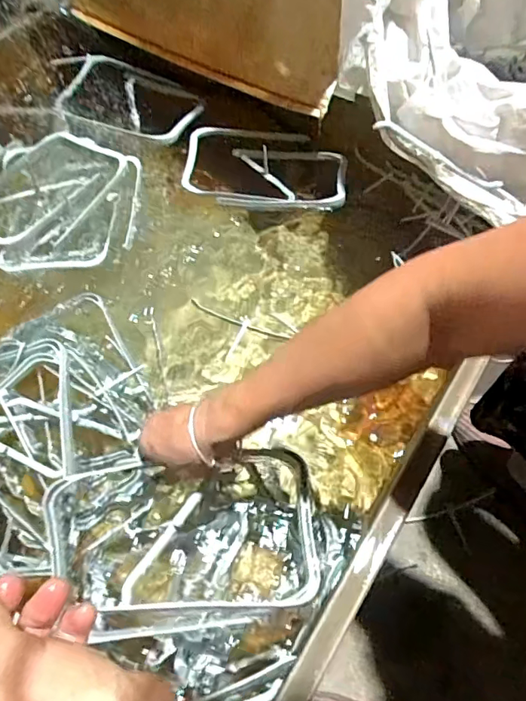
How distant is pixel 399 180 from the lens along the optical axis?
77.3cm

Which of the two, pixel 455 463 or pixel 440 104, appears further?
pixel 455 463

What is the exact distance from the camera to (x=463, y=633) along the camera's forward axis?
65.8 cm

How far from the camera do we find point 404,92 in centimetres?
63.7

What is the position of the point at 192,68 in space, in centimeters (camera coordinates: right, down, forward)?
(-11.9, -47.6, 86.0)

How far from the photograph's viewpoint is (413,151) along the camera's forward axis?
593 mm

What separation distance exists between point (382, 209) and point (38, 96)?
628mm

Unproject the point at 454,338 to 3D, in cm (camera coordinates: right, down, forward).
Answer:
(11.9, -0.7, 31.7)

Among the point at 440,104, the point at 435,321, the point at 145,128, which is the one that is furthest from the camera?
the point at 145,128

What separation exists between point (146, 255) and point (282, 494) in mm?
372

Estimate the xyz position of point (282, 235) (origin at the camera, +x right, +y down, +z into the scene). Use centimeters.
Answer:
(2.9, -16.7, 73.8)

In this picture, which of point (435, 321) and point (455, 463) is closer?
point (435, 321)

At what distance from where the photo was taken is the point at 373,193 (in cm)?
76.8

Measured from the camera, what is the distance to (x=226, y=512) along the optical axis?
534 millimetres

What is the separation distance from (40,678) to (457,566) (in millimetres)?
638

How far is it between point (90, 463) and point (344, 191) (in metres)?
0.507

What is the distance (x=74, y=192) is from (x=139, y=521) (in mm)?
504

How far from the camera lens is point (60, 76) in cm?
93.0

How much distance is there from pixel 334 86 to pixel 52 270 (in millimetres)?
485

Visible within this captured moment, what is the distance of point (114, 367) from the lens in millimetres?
626

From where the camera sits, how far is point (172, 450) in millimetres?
436

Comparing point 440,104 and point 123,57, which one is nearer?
point 440,104

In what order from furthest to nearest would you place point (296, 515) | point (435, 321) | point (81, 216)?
point (81, 216), point (296, 515), point (435, 321)
